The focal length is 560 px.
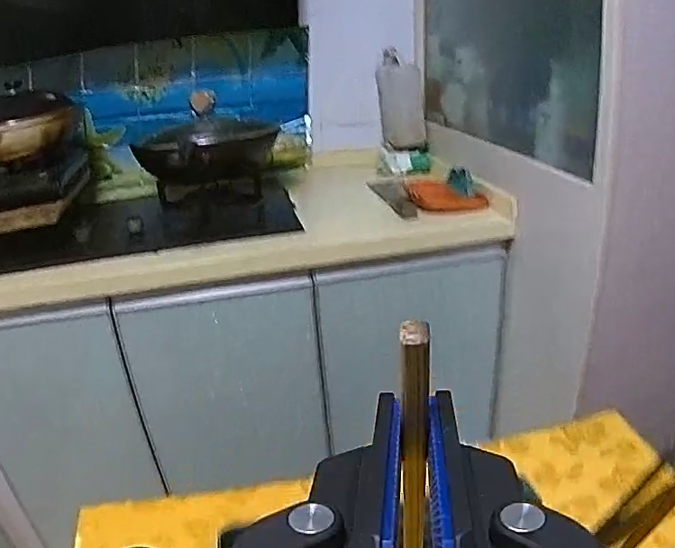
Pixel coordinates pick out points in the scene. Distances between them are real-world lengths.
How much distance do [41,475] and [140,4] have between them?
1.043m

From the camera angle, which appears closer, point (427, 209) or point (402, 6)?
point (427, 209)

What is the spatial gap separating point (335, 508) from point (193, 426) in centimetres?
103.5

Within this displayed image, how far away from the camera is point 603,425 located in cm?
61.5

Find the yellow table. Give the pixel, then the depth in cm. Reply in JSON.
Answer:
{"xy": [138, 530], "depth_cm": 51.4}

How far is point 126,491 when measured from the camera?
1066 mm

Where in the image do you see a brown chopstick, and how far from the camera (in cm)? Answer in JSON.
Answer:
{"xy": [413, 399], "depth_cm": 10.5}

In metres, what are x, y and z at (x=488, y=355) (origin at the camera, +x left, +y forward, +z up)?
(-0.319, 1.140, -0.174)

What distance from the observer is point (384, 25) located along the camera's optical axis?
1.367 m

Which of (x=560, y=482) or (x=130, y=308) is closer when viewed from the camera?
(x=560, y=482)

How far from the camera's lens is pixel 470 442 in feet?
4.038

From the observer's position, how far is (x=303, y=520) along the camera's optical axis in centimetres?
7.7

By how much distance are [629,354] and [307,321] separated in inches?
22.91

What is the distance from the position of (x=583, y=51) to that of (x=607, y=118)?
12.2cm

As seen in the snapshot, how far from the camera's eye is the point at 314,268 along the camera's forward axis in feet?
3.210

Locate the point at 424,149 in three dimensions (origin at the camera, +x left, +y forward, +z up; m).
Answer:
(-0.223, 1.406, 0.325)

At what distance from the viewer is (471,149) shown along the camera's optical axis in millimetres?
1175

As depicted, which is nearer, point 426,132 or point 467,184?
point 467,184

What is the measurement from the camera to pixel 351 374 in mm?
1074
